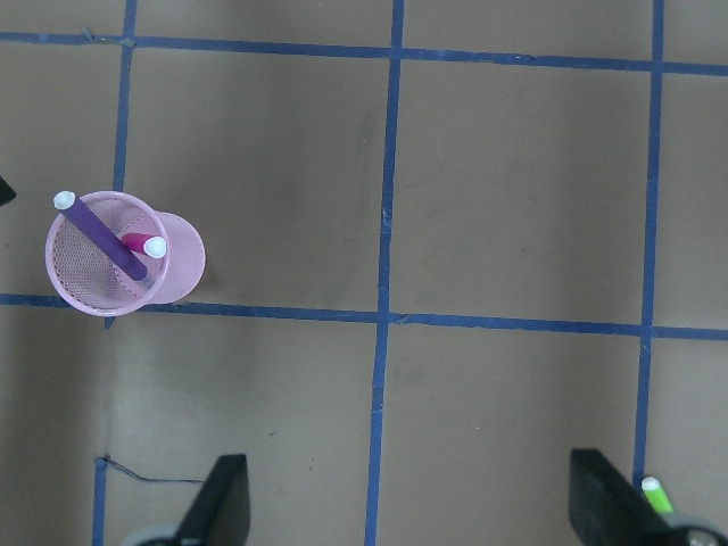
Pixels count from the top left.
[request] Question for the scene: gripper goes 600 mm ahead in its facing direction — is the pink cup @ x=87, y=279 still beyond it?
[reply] Nope
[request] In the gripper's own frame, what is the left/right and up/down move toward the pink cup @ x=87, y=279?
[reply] 9.3 in to the left; 0.9 in up
